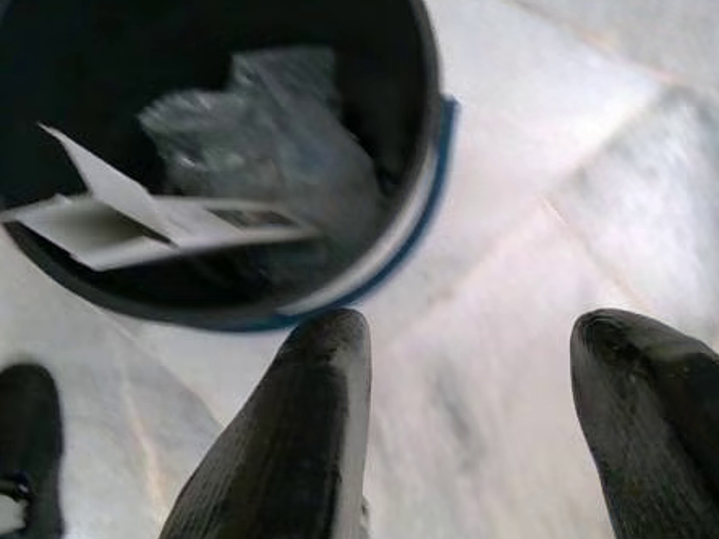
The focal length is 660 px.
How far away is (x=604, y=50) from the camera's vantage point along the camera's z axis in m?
0.69

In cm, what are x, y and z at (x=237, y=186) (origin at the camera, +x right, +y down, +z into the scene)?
(-11.2, -7.4, 59.7)

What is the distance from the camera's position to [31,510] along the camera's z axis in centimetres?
61.4

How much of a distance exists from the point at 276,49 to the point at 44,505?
477mm

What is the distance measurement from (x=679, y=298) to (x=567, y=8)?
32.9cm

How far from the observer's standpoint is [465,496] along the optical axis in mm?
648

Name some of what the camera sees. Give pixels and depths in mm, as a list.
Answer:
- white carton (135, 217): 355 mm

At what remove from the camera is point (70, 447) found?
647 millimetres

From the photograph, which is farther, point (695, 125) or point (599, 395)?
point (695, 125)

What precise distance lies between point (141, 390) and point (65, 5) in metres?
0.36

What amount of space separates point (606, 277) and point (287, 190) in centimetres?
33.9

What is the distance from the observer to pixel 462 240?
2.213ft

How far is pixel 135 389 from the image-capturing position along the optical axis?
652 millimetres

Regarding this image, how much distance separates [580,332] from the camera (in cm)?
9.8

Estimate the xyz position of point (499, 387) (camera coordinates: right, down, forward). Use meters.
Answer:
(0.141, 0.121, 0.660)

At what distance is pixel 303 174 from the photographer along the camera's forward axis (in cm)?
61.4

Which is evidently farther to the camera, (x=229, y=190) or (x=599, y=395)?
(x=229, y=190)
